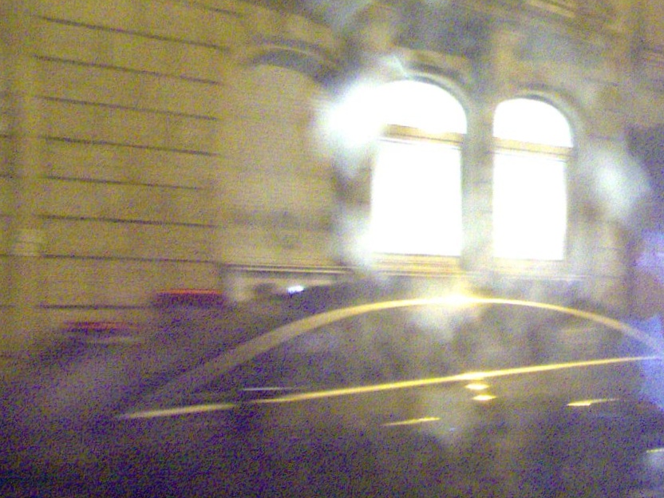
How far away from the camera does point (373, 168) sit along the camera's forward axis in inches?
324

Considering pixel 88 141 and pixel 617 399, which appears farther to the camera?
pixel 88 141

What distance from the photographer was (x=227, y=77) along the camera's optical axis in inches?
307

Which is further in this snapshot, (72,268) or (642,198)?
(642,198)

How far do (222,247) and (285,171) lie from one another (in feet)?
3.15

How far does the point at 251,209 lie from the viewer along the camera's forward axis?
7887 millimetres

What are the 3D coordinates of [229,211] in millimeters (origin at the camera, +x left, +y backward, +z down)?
(918, -7839, -339)

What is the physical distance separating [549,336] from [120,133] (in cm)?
451

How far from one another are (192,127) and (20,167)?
1369 millimetres

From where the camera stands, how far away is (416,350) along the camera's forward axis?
153 inches

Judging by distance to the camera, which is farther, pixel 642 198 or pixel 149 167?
pixel 642 198

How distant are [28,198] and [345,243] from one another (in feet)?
8.86

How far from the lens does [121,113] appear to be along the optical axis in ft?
24.1

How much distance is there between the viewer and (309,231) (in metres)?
8.05

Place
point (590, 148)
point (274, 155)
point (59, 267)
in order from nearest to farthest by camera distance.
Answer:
point (59, 267) → point (274, 155) → point (590, 148)

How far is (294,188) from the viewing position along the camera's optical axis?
8.02 meters

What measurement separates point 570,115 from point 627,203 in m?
1.21

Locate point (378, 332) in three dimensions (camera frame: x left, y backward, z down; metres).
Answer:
(-0.30, -4.97, 0.50)

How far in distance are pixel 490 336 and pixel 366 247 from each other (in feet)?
13.1

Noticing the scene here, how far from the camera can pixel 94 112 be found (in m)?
7.28

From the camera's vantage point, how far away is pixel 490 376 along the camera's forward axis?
393 centimetres

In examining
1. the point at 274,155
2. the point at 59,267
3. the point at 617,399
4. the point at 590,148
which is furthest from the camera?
the point at 590,148

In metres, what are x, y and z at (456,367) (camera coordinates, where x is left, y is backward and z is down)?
(-0.62, -3.90, 0.57)
